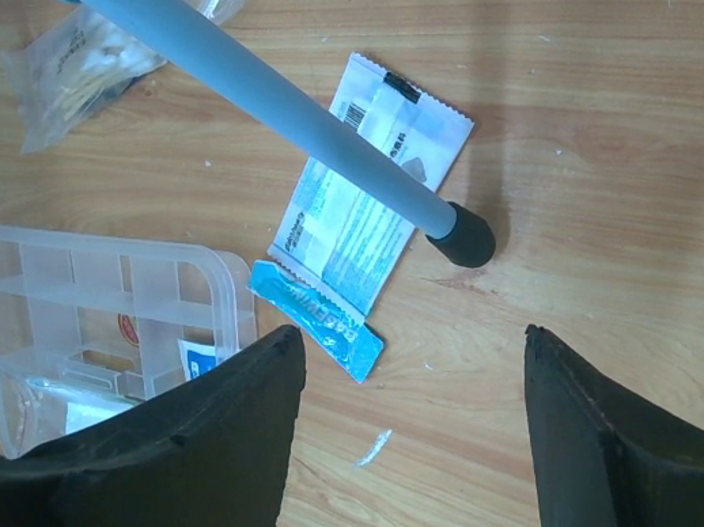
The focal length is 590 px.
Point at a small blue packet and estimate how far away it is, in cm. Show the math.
Location: (315, 314)
Opposite edges: (257, 262), (375, 365)
Size in the image = sqrt((375 - 257)^2 + (365 - 262)^2) = 157 px
Physical size: about 7.3 cm
Depth = focal length * physical size / size in the image = 590 * 7.3 / 157 = 27.4 cm
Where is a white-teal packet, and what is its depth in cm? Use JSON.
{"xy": [363, 217], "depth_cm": 25.2}
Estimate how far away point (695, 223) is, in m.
0.199
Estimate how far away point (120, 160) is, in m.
0.312
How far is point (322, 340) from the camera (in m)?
0.271
